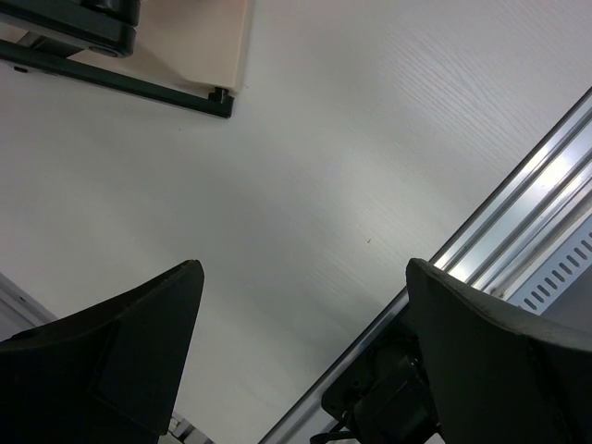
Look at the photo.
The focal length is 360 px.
> Estimate the camera's range to the surface at 66,358.
6.6 centimeters, roughly.
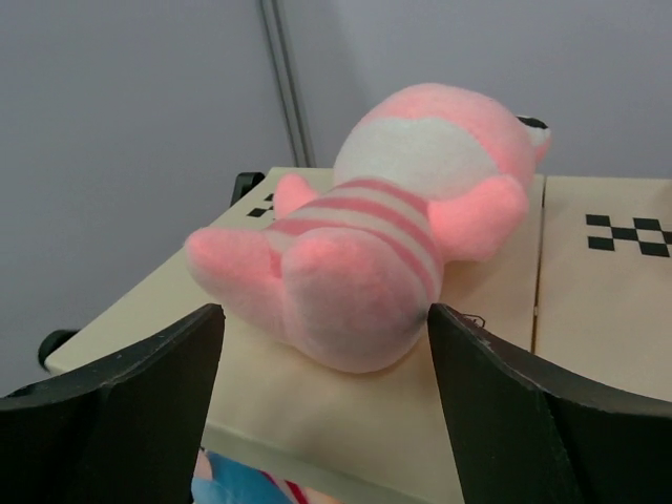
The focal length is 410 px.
> Estimate the camera's range to the surface at 419,377.
16.8 centimeters, roughly.
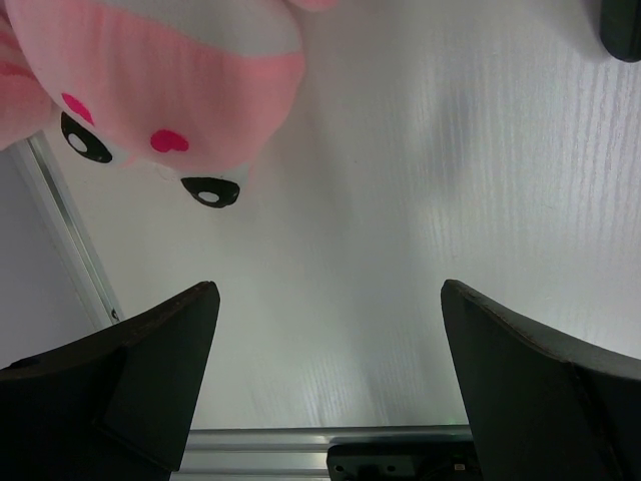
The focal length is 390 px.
> Estimate the camera's range to the surface at 327,316.
25.7 centimeters, roughly.
